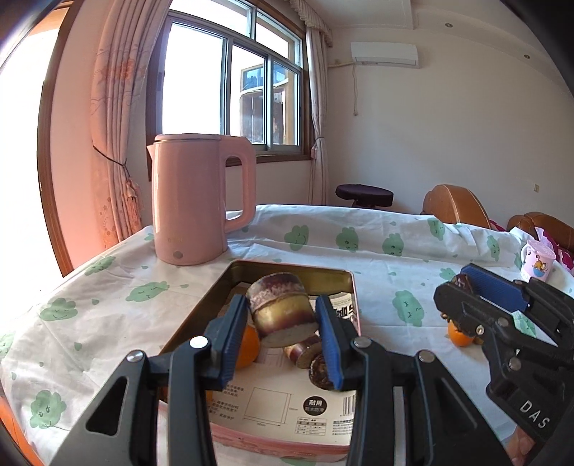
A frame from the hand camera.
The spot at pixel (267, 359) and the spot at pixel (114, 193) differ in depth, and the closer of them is the spot at pixel (267, 359).
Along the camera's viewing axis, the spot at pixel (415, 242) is 37.7 cm out.
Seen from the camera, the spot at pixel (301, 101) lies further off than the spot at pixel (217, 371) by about 191.3 cm.
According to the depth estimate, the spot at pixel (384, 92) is 184.1 cm from the camera.
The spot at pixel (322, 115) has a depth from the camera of 202.4 cm.
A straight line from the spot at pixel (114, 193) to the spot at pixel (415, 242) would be 98.4 cm long.
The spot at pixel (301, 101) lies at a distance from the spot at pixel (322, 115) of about 27.5 cm.
